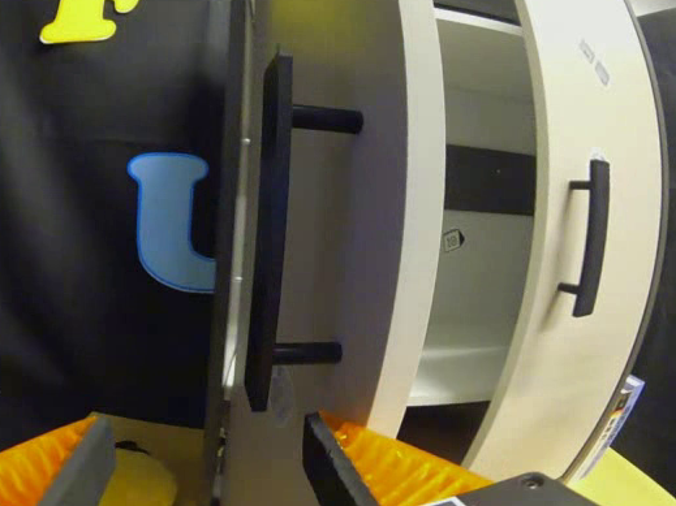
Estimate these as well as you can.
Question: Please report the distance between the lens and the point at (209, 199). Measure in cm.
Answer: Roughly 82.2 cm from the viewpoint.

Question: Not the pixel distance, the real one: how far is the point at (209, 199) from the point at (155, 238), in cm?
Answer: About 14.7 cm.

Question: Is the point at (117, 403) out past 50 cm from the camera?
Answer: Yep.

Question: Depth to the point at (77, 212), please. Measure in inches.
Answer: 29.0 in or so.

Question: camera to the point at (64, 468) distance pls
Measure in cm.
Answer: Somewhere near 8.9 cm.

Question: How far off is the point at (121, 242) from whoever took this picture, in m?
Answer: The camera is 0.777 m from the point at (121, 242).

